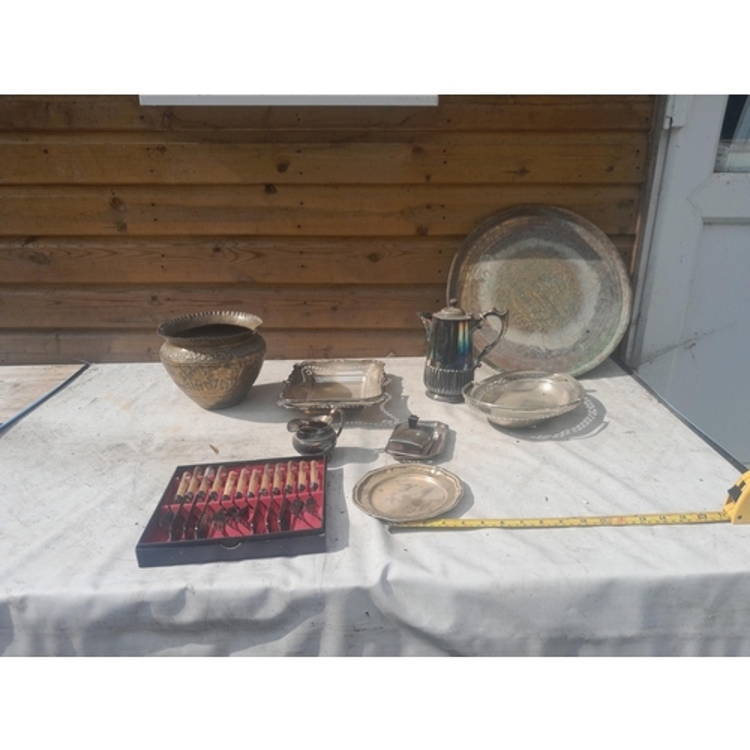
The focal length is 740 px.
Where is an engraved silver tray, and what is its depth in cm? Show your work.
Position in the image: (333, 384)
Opposite edges: (282, 389), (384, 380)
Size in pixels = √((384 - 282)² + (389 - 380)²) = 102 px
Physical size ≈ 22.6 cm
Depth = focal length · physical size / size in pixels = 740 · 22.6 / 102 = 164.0 cm
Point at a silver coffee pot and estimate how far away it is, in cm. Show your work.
Position in the image: (455, 348)
Opposite edges: (435, 399), (468, 312)
Size in pixels = √((468 - 435)² + (399 - 312)²) = 93 px
Physical size ≈ 19.3 cm
Depth = focal length · physical size / size in pixels = 740 · 19.3 / 93 = 153.6 cm
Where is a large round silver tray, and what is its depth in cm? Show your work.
Position in the image: (543, 290)
Opposite edges: (470, 234), (617, 344)
Size in pixels = √((617 - 470)² + (344 - 234)²) = 184 px
Physical size ≈ 42.3 cm
Depth = focal length · physical size / size in pixels = 740 · 42.3 / 184 = 170.1 cm
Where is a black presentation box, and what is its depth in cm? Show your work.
Position in the image: (237, 512)
Opposite edges: (141, 534), (324, 492)
Size in pixels = √((324 - 141)² + (534 - 492)²) = 188 px
Physical size ≈ 30.0 cm
Depth = focal length · physical size / size in pixels = 740 · 30.0 / 188 = 118.1 cm
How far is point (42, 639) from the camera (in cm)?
109.6
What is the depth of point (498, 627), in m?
1.101
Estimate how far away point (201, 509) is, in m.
1.192
